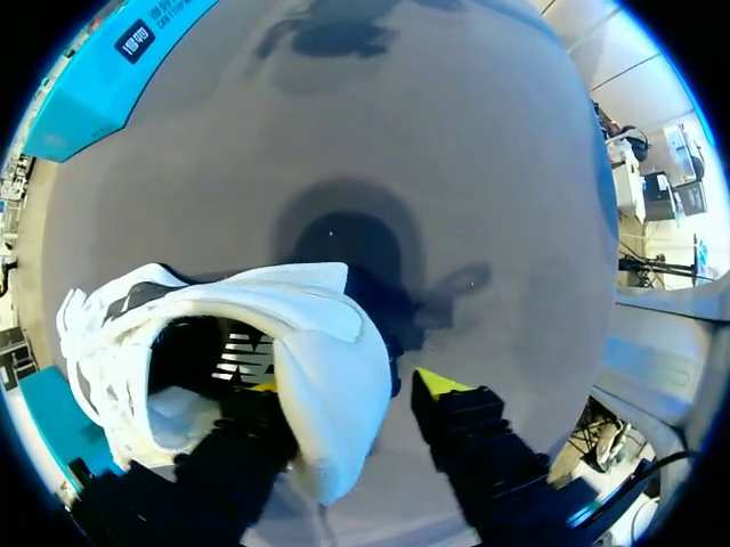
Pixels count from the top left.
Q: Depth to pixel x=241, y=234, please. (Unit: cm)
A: 15.2 cm, roughly.
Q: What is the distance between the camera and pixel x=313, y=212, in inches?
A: 6.1 in from the camera.
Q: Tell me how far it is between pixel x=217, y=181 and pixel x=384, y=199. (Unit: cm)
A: My estimate is 12.7 cm.
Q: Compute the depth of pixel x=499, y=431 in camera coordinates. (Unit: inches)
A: 2.5 in.
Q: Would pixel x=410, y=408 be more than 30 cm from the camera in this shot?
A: nope
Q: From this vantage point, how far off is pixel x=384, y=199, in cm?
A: 15.7 cm.
